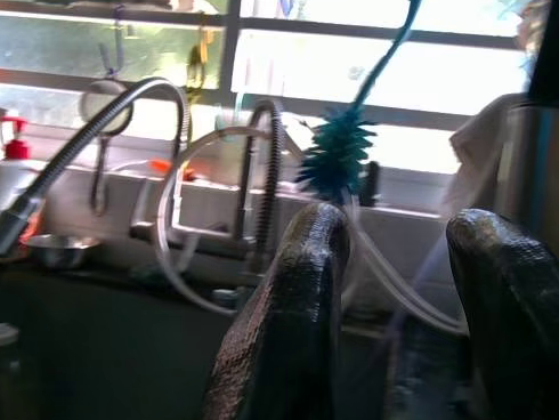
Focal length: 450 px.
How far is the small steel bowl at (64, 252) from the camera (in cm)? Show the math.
Real span ≈ 7.5 cm
Opposite edges: (28, 250), (87, 254)
Span in the image = √((87 - 28)² + (254 - 250)²) = 59 px
Distance from the camera = focal length · real span / span in the image = 450 · 7.5 / 59 = 57.2 cm
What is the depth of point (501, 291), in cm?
7.2
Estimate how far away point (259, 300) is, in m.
0.067
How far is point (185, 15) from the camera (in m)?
0.623
